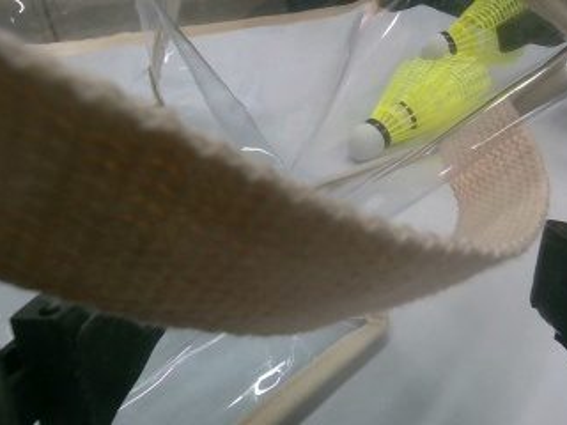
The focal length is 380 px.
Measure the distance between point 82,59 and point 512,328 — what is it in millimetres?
400

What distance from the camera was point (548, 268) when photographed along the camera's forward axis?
7.8cm

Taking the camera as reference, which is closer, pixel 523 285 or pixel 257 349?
pixel 257 349

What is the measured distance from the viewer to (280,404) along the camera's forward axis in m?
0.130

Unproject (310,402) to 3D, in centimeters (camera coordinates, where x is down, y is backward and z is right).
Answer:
(6.7, -13.5, 1.0)

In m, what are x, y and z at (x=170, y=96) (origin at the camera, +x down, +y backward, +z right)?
(-0.095, -0.320, -0.091)

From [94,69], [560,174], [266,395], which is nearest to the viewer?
[266,395]

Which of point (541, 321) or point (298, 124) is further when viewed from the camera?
point (298, 124)

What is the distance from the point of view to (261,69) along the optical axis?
37.4 cm

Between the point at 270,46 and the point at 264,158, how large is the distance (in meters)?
0.218

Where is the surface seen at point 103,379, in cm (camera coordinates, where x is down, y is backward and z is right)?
(2.9, -6.8, -3.1)

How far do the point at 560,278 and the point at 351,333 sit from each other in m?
0.090

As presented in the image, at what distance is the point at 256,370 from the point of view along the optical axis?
0.475ft

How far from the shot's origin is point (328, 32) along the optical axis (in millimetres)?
479

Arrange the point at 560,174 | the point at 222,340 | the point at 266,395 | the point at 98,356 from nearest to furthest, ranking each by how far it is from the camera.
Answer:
the point at 98,356 < the point at 266,395 < the point at 222,340 < the point at 560,174

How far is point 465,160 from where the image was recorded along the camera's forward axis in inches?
3.78

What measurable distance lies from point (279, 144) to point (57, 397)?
0.228 metres

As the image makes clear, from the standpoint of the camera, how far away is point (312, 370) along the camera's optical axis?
13.9 centimetres

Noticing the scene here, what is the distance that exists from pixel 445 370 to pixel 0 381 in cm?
14.8

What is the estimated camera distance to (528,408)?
140 millimetres

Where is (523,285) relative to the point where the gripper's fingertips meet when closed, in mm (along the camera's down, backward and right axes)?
(31, -75, 103)

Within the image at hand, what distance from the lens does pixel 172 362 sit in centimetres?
14.6

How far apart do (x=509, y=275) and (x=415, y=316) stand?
6.4 centimetres

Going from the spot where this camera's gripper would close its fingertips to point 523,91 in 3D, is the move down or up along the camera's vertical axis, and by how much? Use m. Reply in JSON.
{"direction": "up", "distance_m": 0.040}

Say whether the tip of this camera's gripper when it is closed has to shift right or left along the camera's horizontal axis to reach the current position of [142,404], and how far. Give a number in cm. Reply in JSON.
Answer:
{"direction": "left", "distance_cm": 6.8}

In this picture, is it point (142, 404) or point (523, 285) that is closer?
point (142, 404)

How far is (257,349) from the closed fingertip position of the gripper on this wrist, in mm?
69
